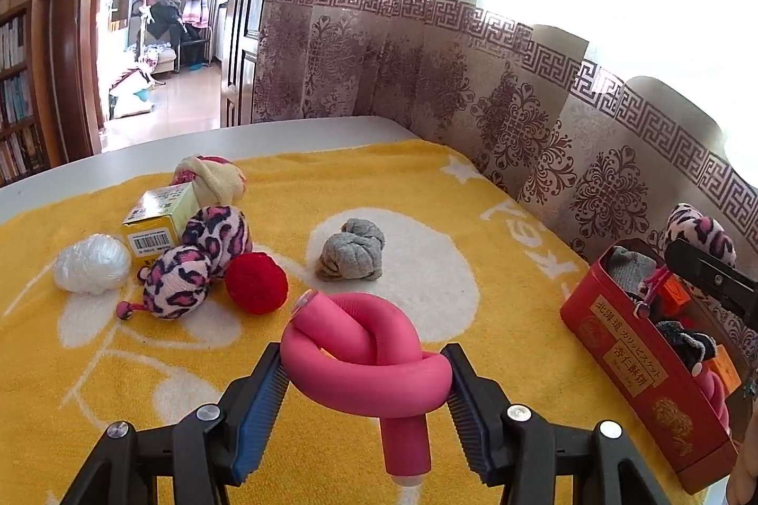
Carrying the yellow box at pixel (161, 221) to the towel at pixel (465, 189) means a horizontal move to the right in the frame.
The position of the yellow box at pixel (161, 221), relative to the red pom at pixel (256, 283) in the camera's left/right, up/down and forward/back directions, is 0.070 metres left, 0.039 metres up and 0.001 metres back.
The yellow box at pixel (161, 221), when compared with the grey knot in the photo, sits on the left.
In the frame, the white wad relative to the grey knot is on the left.
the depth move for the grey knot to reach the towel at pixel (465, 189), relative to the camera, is farther
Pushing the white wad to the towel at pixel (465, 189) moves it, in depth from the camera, farther
